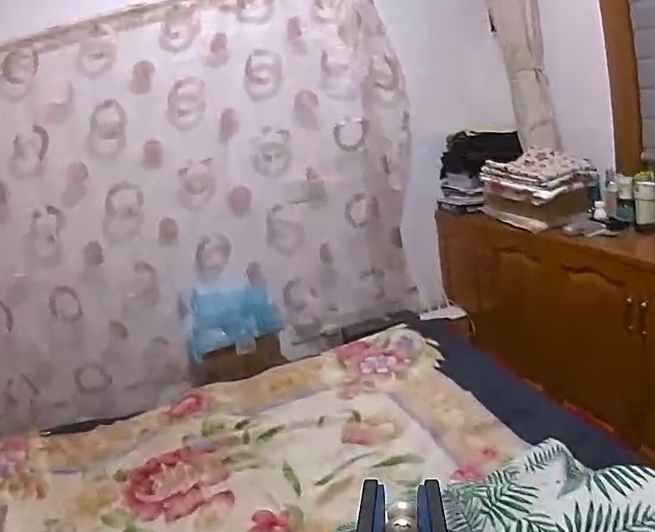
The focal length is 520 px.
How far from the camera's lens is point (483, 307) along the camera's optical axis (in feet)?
6.973

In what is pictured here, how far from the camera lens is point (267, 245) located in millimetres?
2127

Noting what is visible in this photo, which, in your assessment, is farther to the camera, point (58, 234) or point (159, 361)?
point (159, 361)

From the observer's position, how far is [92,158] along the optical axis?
1.831 metres

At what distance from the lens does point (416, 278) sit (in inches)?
92.62

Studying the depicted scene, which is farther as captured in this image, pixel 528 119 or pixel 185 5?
pixel 528 119

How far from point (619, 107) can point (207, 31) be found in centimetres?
159.0

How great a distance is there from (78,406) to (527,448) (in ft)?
5.818

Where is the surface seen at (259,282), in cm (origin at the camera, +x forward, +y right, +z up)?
(213.7, -28.2, -6.1)

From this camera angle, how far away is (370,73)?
2.106 m

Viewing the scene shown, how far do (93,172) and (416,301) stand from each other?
4.883ft

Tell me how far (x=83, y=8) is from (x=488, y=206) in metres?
1.820

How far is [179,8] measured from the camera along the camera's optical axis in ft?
6.023

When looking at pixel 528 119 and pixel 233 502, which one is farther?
pixel 528 119

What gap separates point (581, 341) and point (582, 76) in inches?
42.42

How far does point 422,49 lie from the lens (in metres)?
2.164

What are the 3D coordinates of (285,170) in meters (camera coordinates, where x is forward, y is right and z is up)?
(2.091, -0.175, 0.390)

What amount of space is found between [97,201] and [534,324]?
1.723 meters

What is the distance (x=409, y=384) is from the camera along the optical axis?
51.46 inches

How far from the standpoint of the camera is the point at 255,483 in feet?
3.305

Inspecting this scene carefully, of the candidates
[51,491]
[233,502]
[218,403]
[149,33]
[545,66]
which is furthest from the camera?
[545,66]

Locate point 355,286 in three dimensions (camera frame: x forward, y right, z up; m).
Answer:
(2.229, 0.119, -0.087)

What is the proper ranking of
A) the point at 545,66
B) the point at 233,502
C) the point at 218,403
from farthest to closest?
1. the point at 545,66
2. the point at 218,403
3. the point at 233,502
